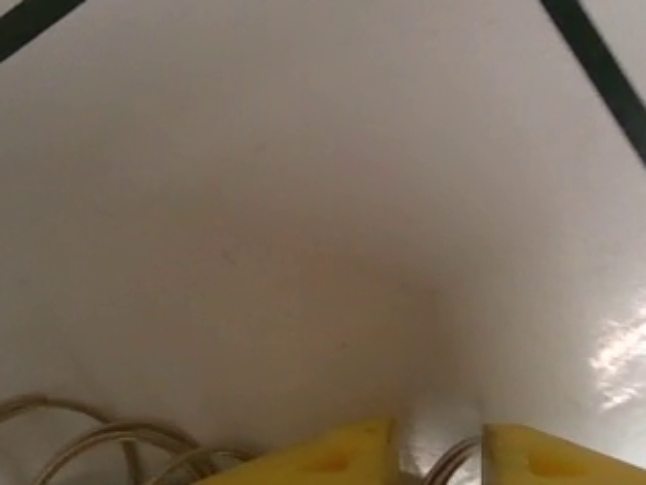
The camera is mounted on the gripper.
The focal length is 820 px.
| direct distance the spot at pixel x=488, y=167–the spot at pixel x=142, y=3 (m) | 0.04 |
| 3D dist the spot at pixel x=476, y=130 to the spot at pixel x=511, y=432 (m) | 0.03 |
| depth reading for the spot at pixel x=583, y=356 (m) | 0.10 |
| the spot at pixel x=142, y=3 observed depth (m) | 0.09 |
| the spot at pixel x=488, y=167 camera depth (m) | 0.09 |
